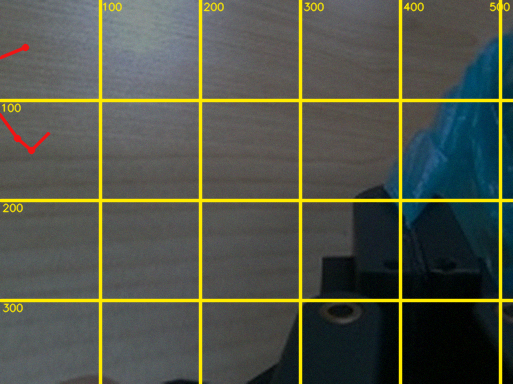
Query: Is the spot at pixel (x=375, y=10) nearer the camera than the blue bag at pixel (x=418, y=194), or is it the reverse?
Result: The blue bag at pixel (x=418, y=194), by the look of it.
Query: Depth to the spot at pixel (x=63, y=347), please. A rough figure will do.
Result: That's 11 centimetres.
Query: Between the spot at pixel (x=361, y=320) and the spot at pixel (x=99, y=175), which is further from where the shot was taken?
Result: The spot at pixel (x=99, y=175) is farther.
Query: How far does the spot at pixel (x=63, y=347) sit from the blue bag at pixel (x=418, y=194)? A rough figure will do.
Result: Looks like 8 centimetres.
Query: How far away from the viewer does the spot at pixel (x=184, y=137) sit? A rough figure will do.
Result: The spot at pixel (x=184, y=137) sits about 15 centimetres away.
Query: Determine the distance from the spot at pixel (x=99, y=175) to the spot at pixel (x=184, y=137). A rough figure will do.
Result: Best guess: 3 centimetres.
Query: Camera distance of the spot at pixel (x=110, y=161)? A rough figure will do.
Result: 14 centimetres from the camera.
